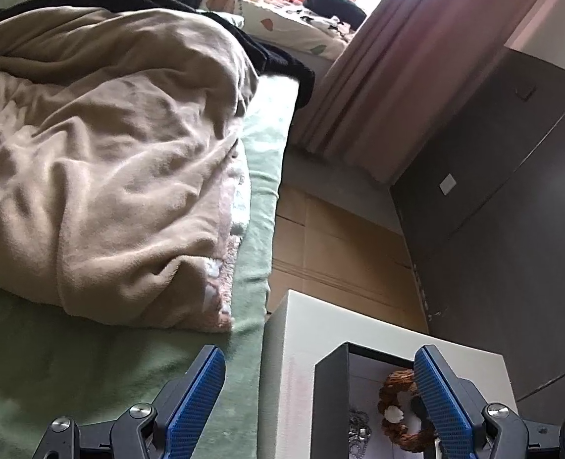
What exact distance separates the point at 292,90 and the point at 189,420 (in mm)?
1009

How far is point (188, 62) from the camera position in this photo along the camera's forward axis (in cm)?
40.7

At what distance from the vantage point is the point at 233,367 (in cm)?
25.7

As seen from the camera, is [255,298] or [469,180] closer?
[255,298]

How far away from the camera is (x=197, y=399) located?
85 millimetres

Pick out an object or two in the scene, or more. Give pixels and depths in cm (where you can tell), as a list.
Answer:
- dark open box [328, 419]: 21.5 cm
- silver chain [358, 433]
- bracelet [397, 414]
- beige blanket [83, 171]: 24.2 cm

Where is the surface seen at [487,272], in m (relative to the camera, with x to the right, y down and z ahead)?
(0.710, 0.132, 0.885)

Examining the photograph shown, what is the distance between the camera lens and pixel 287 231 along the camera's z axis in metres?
1.128

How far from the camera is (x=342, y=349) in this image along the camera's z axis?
245 millimetres

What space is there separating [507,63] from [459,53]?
0.264 meters

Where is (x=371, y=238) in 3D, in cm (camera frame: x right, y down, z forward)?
(39.4, 3.6, 132.2)

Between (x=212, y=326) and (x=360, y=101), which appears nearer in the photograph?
(x=212, y=326)

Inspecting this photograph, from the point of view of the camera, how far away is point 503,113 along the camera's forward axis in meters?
1.021

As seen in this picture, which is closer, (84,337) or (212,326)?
(84,337)

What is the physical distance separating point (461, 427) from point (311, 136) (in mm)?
1558

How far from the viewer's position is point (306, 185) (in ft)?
4.603

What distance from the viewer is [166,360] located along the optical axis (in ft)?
0.756

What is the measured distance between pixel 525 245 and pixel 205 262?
981 mm
